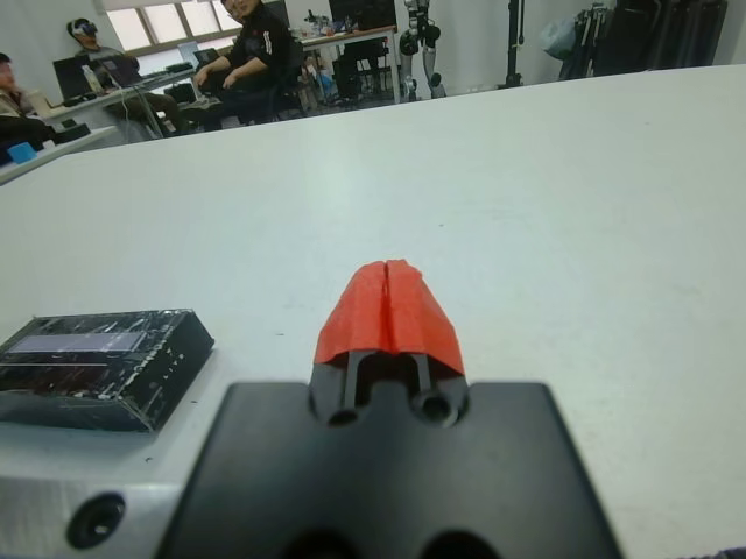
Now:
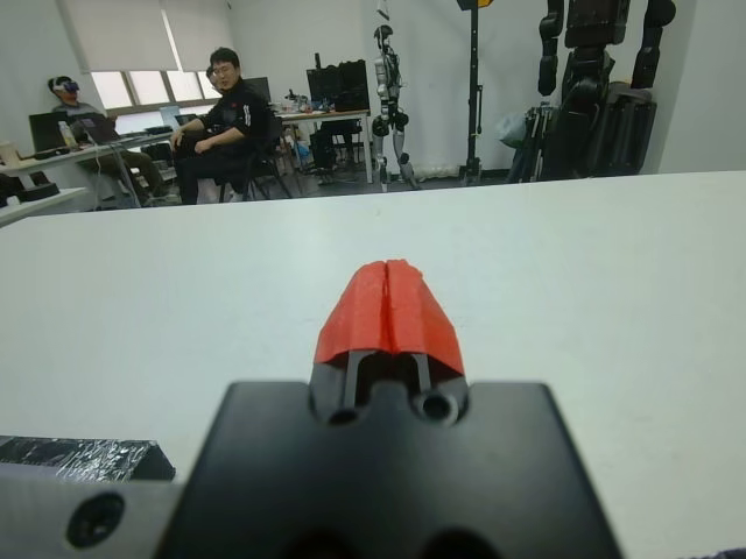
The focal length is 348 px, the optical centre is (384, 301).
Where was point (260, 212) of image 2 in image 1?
[280, 134]
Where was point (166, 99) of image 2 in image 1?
[183, 35]
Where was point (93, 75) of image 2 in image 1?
[109, 14]
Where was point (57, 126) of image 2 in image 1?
[81, 70]
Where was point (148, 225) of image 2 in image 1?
[173, 154]
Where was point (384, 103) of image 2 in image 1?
[412, 14]
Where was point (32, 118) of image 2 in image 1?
[56, 64]
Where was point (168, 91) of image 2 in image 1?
[184, 25]
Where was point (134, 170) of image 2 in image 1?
[160, 114]
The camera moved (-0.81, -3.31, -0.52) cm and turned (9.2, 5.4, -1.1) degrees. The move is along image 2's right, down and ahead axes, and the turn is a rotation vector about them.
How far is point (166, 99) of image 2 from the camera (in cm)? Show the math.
In image 1: (183, 35)
Lens distortion: small
Corrected for the turn = (183, 35) rotated by (-9.2, -5.4, 1.1) degrees = (165, 99)
Parallax in x = 165 - 166 = -1 px, too small to triangulate
Estimated depth: about 332.2 cm
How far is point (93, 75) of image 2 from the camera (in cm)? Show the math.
In image 1: (109, 14)
Lens distortion: too large to triangulate
Estimated depth: about 270.0 cm
